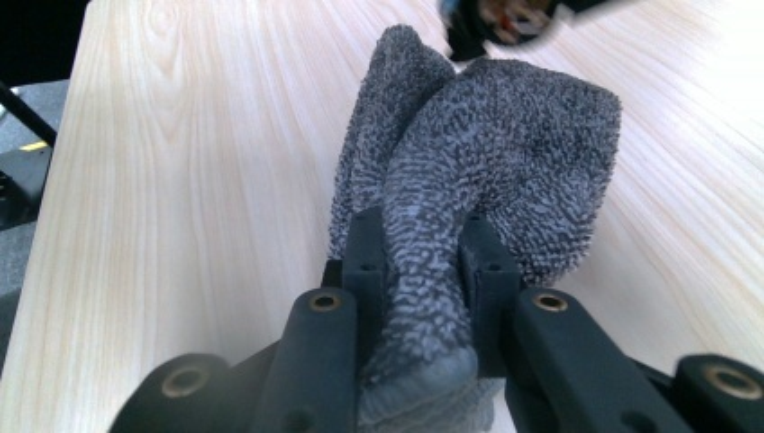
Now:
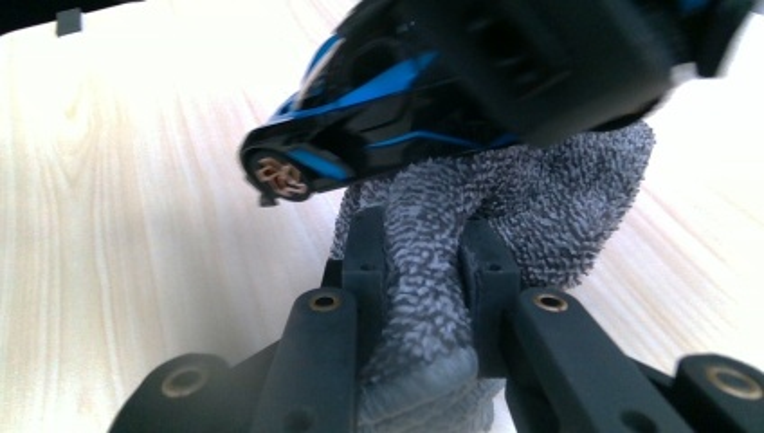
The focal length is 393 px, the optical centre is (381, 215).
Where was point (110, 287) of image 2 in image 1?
[207, 247]
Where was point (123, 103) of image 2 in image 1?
[218, 61]
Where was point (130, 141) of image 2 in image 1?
[226, 98]
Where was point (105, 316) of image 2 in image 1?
[202, 278]
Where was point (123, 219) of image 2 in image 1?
[220, 177]
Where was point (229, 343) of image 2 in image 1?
hidden
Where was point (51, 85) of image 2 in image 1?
[148, 41]
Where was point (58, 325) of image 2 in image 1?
[155, 282]
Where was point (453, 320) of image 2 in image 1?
moved
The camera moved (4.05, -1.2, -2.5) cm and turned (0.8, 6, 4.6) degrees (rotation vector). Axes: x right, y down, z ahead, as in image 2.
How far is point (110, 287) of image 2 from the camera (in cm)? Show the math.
Match in image 1: (207, 247)
Lens distortion: small
Corrected for the turn = (207, 247) rotated by (-0.8, -6, -4.6) degrees = (159, 271)
Parallax in x = 159 - 110 = 49 px
Pixels from centre = 159 - 381 = -222 px
Depth = (focal length * move right - pixels from centre * move ahead) / parallax = (393 * 4.05 - (-222) * (-2.5)) / 49 = (1591.65 - 555) / 49 = 1036.65 / 49 = 21.2 cm
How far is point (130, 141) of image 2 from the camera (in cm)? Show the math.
Match in image 1: (226, 98)
Lens distortion: small
Corrected for the turn = (226, 98) rotated by (-0.8, -6, -4.6) degrees = (168, 113)
Parallax in x = 168 - 130 = 38 px
Pixels from centre = 168 - 381 = -213 px
Depth = (focal length * move right - pixels from centre * move ahead) / parallax = (393 * 4.05 - (-213) * (-2.5)) / 38 = (1591.65 - 532.5) / 38 = 1059.15 / 38 = 27.9 cm
